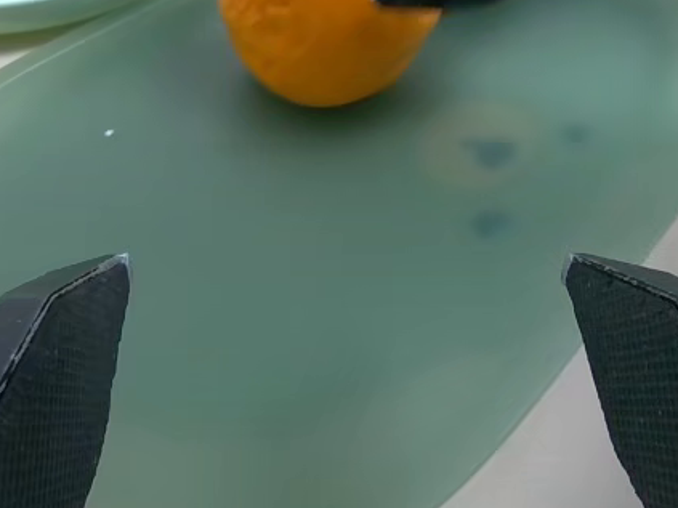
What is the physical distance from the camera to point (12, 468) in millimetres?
62

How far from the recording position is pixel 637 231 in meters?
0.198

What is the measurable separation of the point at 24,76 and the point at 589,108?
205 millimetres

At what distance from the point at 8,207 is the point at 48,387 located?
137 mm

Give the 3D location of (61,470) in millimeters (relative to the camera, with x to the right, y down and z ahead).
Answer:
(-33, 25, 73)

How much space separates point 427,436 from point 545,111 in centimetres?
13.0

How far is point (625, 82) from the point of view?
0.239 meters

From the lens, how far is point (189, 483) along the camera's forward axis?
0.142 meters

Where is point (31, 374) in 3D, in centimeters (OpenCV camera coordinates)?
(-3.3, 1.3, 6.7)

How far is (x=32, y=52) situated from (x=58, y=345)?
199mm

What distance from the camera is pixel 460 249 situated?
0.617 feet

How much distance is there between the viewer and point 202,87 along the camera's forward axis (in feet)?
0.733

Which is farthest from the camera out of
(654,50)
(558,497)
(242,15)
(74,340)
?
(654,50)

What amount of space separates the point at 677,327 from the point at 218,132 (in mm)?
163

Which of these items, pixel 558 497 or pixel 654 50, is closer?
pixel 558 497

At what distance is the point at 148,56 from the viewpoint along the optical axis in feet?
0.761

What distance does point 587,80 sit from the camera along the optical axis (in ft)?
0.782

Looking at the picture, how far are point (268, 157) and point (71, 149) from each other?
6.5cm

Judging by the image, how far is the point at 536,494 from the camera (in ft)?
0.486

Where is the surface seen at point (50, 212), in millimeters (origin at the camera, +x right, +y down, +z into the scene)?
(-88, -13, 185)

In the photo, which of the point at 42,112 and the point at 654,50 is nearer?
the point at 42,112

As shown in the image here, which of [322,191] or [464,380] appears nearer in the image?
[464,380]

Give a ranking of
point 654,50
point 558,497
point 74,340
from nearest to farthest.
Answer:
point 74,340 < point 558,497 < point 654,50
